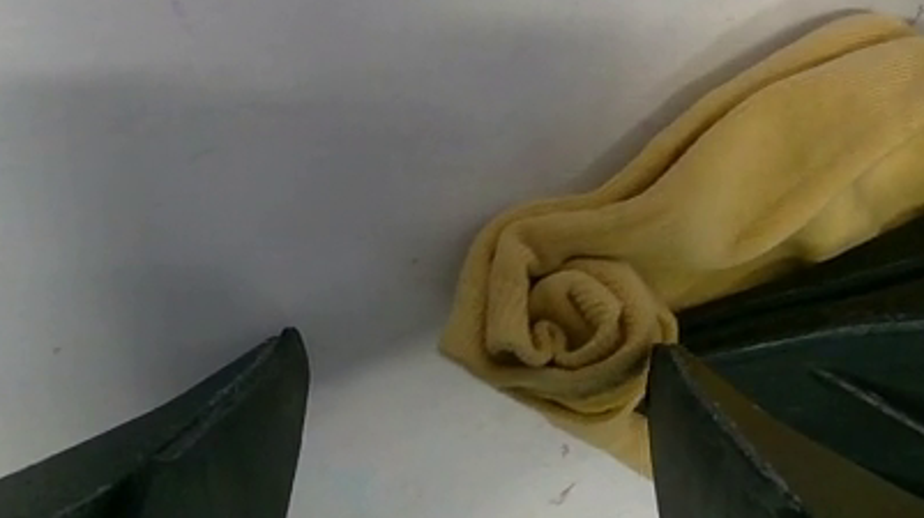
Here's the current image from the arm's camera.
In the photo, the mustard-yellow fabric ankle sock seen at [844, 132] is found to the right of the gripper.
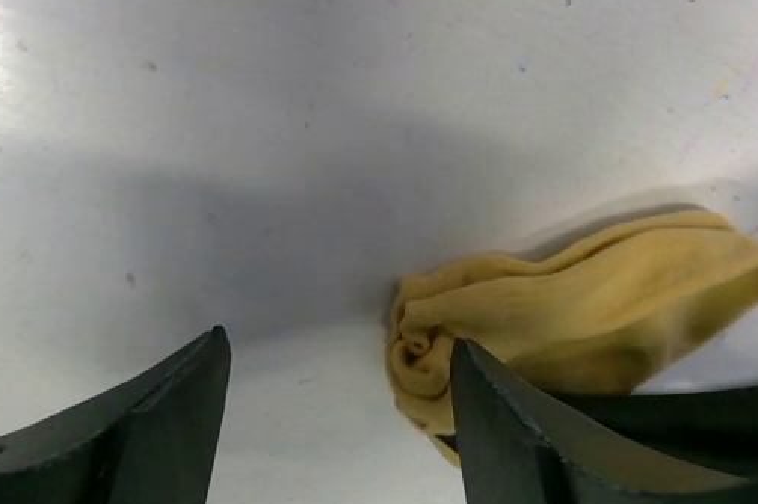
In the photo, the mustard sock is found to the right of the gripper.
